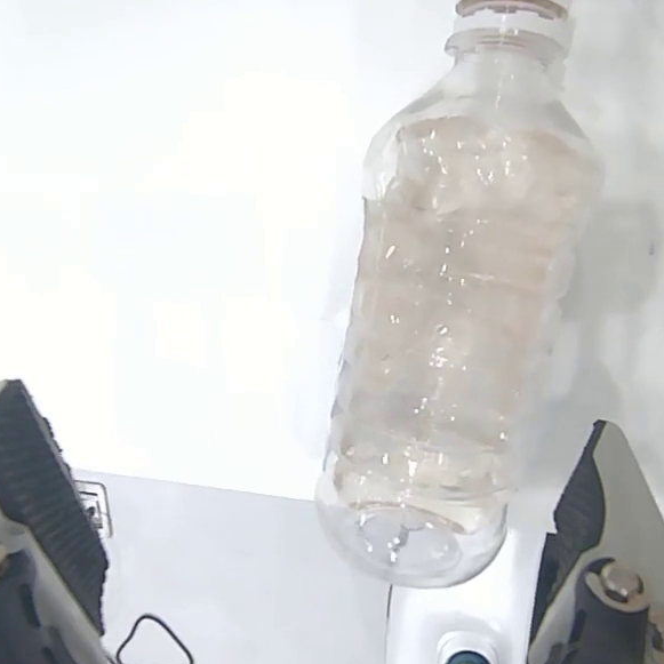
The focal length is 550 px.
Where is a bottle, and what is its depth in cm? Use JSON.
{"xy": [480, 190], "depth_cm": 14.0}
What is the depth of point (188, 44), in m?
0.195
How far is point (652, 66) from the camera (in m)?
0.167
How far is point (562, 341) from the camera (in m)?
0.201
